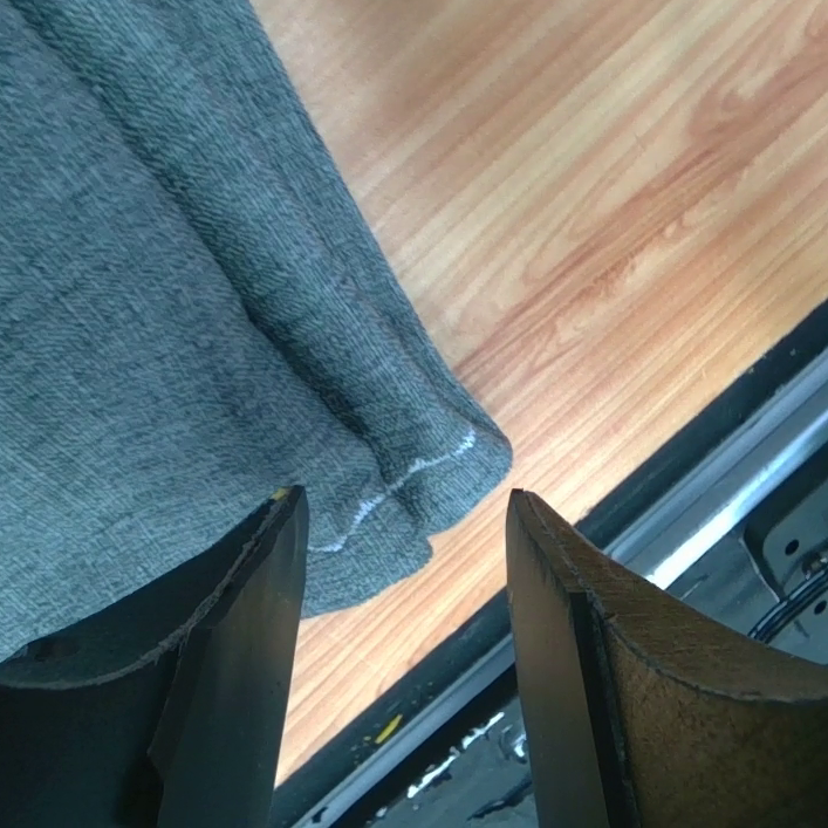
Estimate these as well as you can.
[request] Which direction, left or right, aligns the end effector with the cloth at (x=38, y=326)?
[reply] Left
